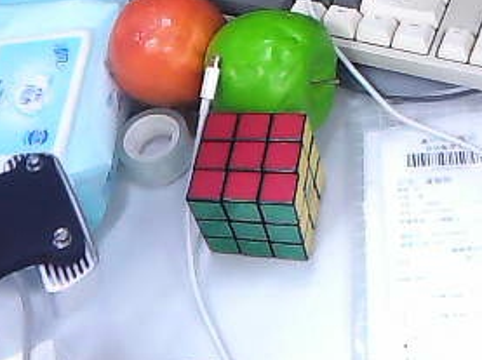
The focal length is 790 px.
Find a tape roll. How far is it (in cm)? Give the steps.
Position in the image: (153, 143)
Edges: (154, 110), (154, 185)
Apparent span = 185 - 110 = 75 px
Actual span ~ 4.8 cm
Distance = focal length * actual span / apparent span = 790 * 4.8 / 75 = 50.6 cm
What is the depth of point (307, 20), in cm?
46.6
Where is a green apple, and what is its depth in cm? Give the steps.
Position in the image: (277, 53)
Edges: (207, 52), (335, 75)
Apparent span = sqrt((335 - 207)**2 + (75 - 52)**2) = 130 px
Actual span ~ 7.7 cm
Distance = focal length * actual span / apparent span = 790 * 7.7 / 130 = 46.8 cm
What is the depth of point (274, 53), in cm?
44.1
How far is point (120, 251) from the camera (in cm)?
46.5
